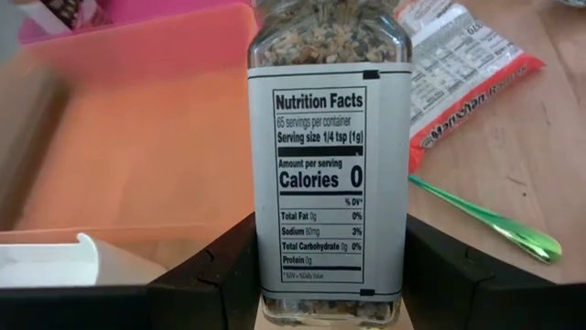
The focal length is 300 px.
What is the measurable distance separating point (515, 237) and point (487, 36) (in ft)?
0.484

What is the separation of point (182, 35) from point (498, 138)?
0.906 ft

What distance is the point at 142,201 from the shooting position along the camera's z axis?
261 mm

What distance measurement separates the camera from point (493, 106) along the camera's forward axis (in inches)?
9.00

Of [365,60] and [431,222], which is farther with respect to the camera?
[431,222]

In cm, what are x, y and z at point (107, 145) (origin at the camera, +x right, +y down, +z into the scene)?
(-19.0, -2.3, 29.8)

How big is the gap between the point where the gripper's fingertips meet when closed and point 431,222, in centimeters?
12.7

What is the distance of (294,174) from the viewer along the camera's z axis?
0.078 metres

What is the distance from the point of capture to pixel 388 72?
7.2 centimetres

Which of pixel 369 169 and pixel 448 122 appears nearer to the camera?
pixel 369 169

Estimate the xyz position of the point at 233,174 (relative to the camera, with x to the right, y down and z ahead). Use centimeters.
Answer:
(-5.3, 0.6, 25.3)

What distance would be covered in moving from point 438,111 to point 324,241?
0.165 m

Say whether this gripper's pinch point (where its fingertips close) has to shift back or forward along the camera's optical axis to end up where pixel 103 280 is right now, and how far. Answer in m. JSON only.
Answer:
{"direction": "forward", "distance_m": 0.046}

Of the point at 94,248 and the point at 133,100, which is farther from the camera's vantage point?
the point at 133,100

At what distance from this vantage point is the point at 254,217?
0.097 metres

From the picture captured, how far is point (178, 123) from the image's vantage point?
0.291 meters

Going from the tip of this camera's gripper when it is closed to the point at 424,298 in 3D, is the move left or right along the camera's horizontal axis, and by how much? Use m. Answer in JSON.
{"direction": "right", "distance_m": 0.023}

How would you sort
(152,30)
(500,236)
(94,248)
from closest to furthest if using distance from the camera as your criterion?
(94,248) → (500,236) → (152,30)

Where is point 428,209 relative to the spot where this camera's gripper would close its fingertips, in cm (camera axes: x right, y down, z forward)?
(8.4, 1.0, 9.8)

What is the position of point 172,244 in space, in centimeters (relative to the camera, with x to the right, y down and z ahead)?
(-9.9, 6.1, 23.7)

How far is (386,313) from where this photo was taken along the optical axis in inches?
3.29

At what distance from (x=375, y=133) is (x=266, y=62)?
0.107 feet

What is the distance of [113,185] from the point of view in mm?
275

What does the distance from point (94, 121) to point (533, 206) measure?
0.401m

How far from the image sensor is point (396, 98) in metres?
0.073

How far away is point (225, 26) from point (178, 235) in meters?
0.183

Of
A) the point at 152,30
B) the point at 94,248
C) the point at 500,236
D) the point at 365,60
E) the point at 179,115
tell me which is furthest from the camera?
the point at 179,115
